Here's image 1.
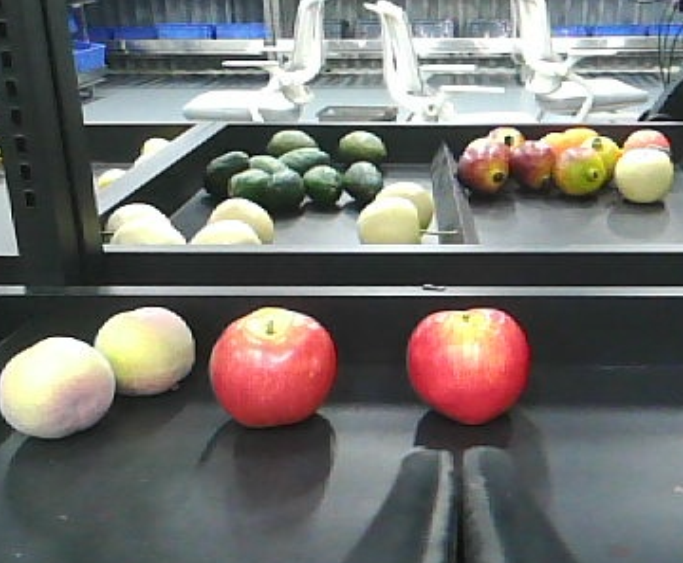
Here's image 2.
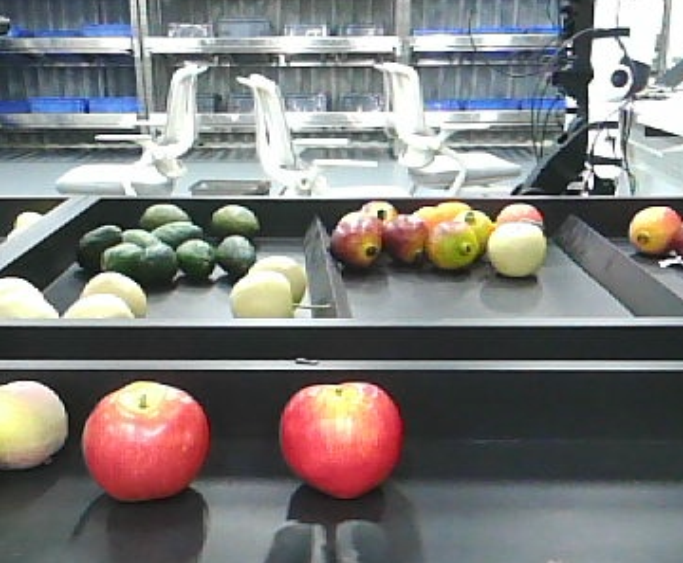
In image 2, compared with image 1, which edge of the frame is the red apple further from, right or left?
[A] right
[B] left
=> [A] right
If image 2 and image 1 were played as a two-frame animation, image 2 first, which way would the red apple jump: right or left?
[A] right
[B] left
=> [A] right
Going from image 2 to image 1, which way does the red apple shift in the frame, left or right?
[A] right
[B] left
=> [A] right
